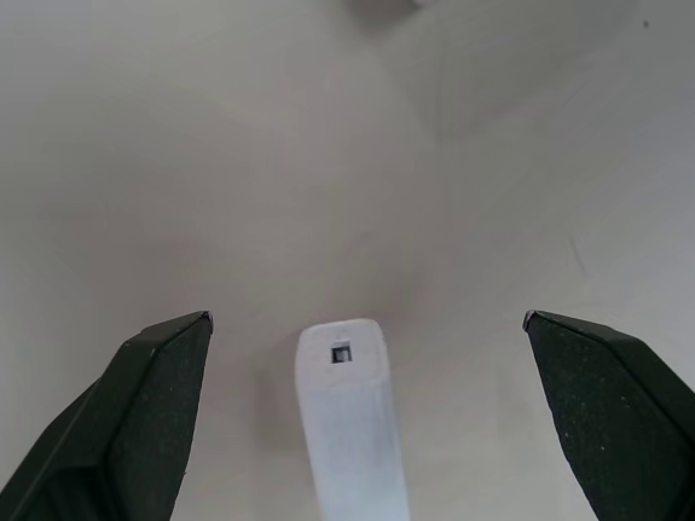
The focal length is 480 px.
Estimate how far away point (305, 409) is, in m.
0.111
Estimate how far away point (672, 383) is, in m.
0.067
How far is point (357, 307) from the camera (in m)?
0.130
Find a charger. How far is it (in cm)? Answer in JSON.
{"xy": [351, 427], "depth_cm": 11.2}
